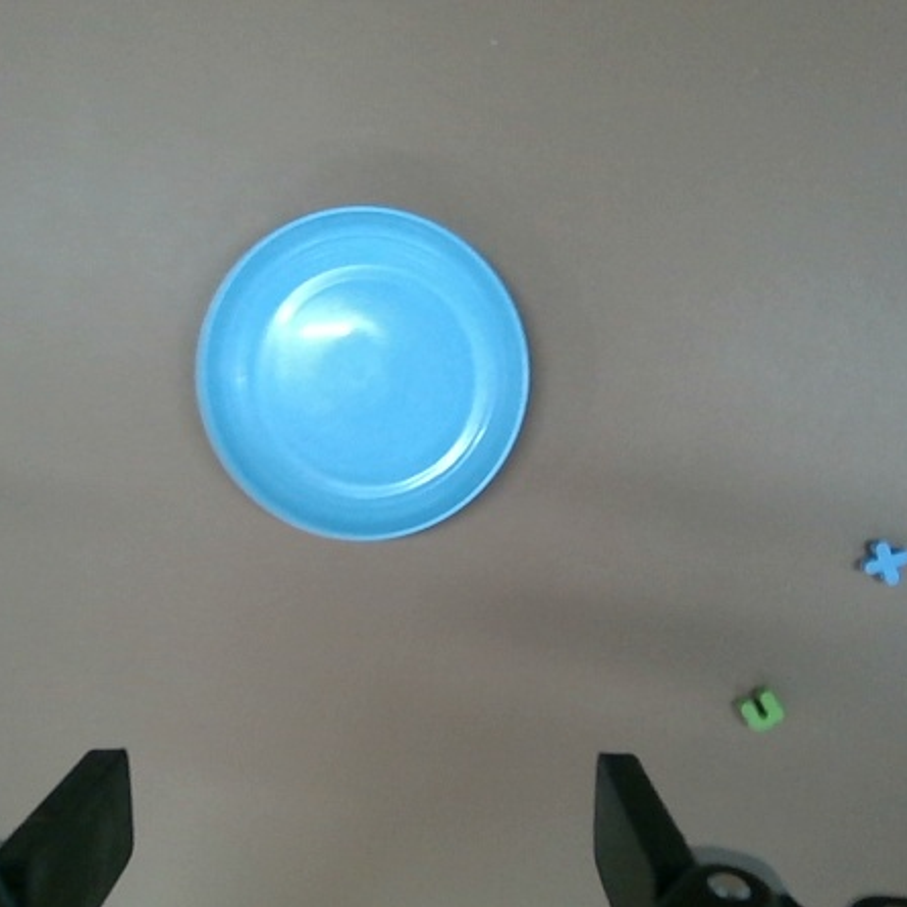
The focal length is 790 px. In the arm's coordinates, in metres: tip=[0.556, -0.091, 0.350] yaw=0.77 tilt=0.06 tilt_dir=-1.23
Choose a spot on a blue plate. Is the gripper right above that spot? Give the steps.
Blue plate: at (361, 347)
Where the gripper would land: (408, 524)
Offset right in the picture: about -0.027 m
Offset up in the picture: about 0.110 m
Picture right, in the arm's axes = (cos(yaw), sin(yaw)) = (cos(0.77), sin(0.77)) = (0.718, 0.696)
Picture up, in the arm's axes = (-sin(yaw), cos(yaw)) = (-0.696, 0.718)
Move = offset right * picture right + offset up * picture up = -0.027 * (0.718, 0.696) + 0.110 * (-0.696, 0.718) = (-0.096, 0.060) m
Goal = tip + move = (0.556, -0.091) + (-0.096, 0.060) = (0.460, -0.031) m
Distance to move = sqrt((-0.096)^2 + 0.060^2) = 0.113 m
Lined up (within 0.02 m)? 0.113 >= 0.02, so no
